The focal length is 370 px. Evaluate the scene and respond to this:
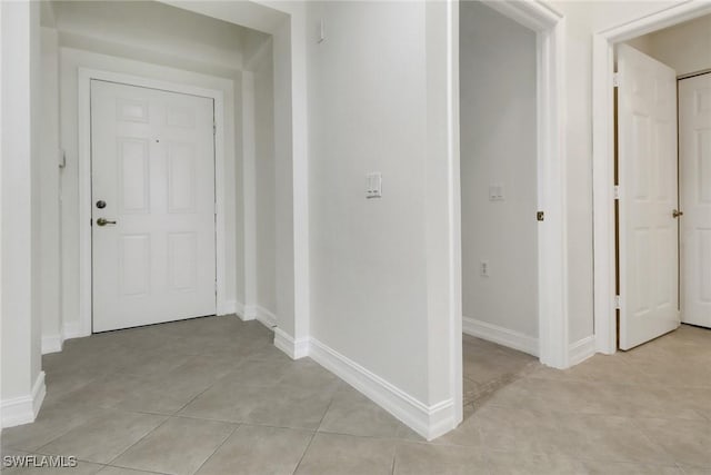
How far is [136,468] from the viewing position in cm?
129

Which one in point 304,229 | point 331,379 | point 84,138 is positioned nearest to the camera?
point 331,379

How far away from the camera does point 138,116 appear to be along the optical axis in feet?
9.85

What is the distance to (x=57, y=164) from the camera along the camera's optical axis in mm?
2539

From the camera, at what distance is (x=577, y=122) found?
2.25 m

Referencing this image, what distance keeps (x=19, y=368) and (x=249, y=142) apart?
2249 mm

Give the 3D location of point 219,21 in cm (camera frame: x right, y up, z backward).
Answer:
(-114, 181, -310)

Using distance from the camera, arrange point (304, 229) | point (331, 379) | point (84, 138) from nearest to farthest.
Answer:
1. point (331, 379)
2. point (304, 229)
3. point (84, 138)

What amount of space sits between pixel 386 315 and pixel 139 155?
2514mm

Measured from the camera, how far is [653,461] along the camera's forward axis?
4.31ft

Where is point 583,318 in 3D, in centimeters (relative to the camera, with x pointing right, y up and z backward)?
(143, -51, -232)

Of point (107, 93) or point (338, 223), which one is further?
point (107, 93)

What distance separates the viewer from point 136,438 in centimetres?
147

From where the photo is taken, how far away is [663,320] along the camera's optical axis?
2693 mm

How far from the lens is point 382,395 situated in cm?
172

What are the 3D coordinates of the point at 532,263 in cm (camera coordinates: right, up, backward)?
(114, -16, -238)

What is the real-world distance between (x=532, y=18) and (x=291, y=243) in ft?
6.19

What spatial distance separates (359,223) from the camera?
1909 millimetres

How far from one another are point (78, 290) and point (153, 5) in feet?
7.40

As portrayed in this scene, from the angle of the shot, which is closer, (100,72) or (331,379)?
(331,379)

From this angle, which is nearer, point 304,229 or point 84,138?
point 304,229

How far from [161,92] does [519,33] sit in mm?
2768

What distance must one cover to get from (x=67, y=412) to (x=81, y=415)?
0.09 m
